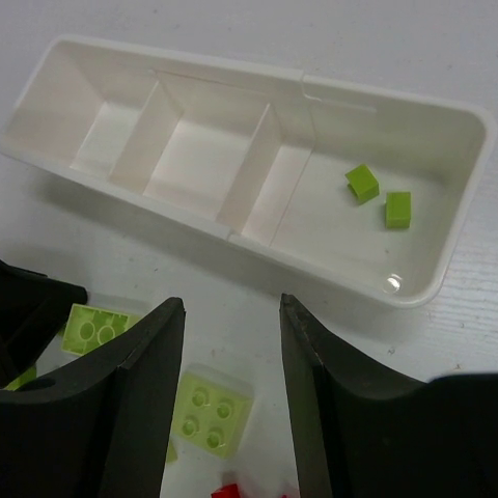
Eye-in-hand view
### Compute the norm of the vector from the square lime brick at (364, 187) to the white tray at (141, 119).
1. 15 cm 2. 7 cm 3. 5 cm 4. 10 cm
1.

### How far back from the lens is the lime green lego at (210, 417)?
1. 102 cm 2. 11 cm 3. 22 cm 4. 48 cm
3.

### Compare the depth of the square lime brick at (364, 187) and the white tray. Which is farther?
1. the square lime brick 2. the white tray
2.

